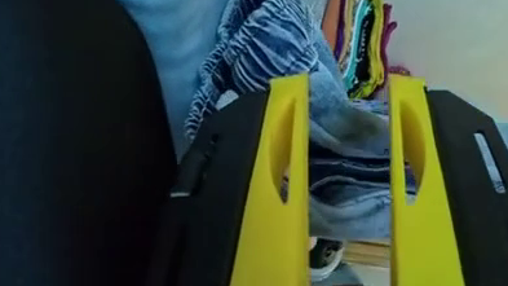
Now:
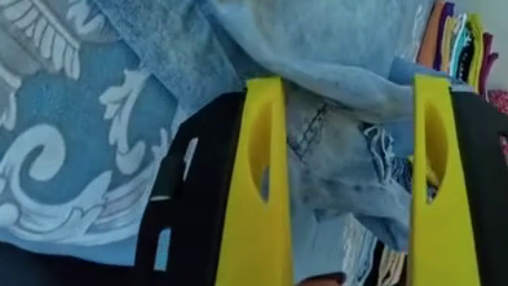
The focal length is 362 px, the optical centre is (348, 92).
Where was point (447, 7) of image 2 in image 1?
out of view
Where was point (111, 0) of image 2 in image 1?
moved
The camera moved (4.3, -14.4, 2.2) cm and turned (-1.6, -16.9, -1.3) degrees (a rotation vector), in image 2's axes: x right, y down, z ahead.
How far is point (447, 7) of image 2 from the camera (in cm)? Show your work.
Match in image 1: out of view, so can't triangulate
Estimated depth ≈ 109.9 cm
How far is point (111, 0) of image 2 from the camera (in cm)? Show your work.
Match in image 1: it moved, so can't triangulate
Estimated depth ≈ 9.6 cm
